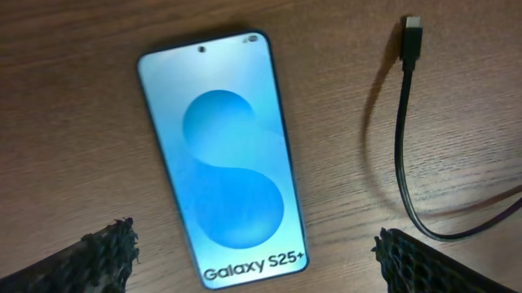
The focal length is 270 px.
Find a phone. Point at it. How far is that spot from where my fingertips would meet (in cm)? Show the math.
Where the fingertips would meet: pixel (258, 240), depth ≈ 9.5 cm
Phone: pixel (209, 82), depth ≈ 15.0 cm
Forward = object depth - fingertip depth = 15.0 - 9.5 = 5.5 cm
Right of the fingertips ≈ -2.8 cm
Down from the fingertips ≈ -7.0 cm
Straight-line distance = √(forward² + right² + down²) = √(5.5² + (-2.8)² + (-7.0)²) = 9.3 cm
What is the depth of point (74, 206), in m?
0.169
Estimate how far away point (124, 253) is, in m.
0.098
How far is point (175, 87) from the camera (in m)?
0.149
